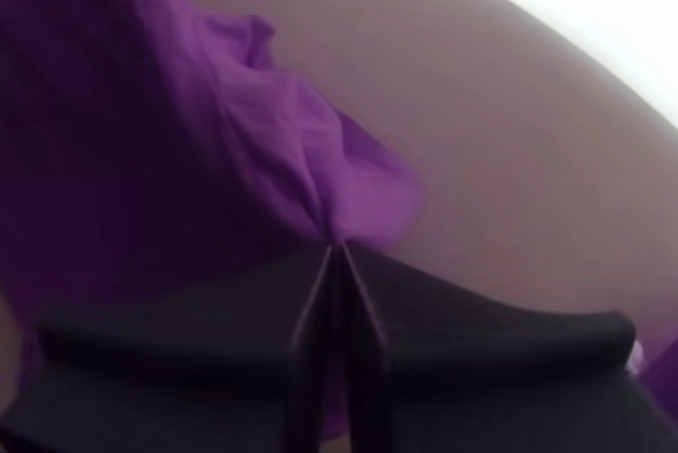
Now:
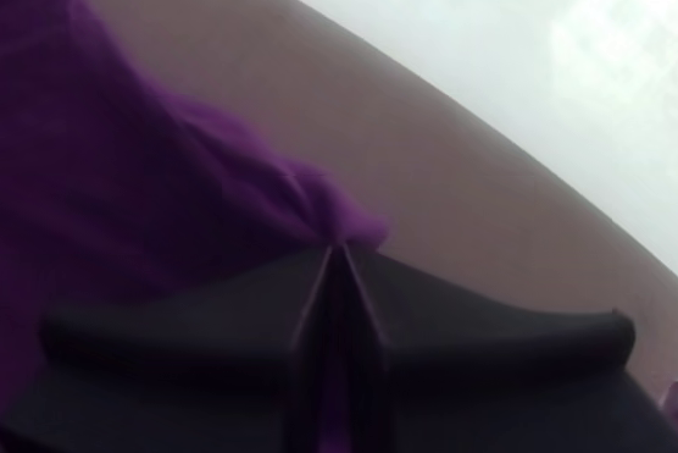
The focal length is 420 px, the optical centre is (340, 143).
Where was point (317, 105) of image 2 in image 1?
[491, 49]
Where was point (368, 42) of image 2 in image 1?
[522, 9]
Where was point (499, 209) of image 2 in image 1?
[609, 123]
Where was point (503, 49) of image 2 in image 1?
[614, 15]
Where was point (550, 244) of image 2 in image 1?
[644, 152]
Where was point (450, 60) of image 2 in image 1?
[577, 22]
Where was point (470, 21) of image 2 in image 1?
out of view
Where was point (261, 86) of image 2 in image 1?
[454, 36]
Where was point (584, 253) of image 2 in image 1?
[669, 163]
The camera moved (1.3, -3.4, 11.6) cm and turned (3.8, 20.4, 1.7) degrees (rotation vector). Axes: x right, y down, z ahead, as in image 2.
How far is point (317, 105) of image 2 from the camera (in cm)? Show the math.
In image 1: (491, 49)
Lens distortion: too large to triangulate
Depth by eye ~ 21.6 cm
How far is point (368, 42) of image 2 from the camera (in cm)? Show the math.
In image 1: (522, 9)
Lens distortion: too large to triangulate
Depth by eye ~ 23.5 cm
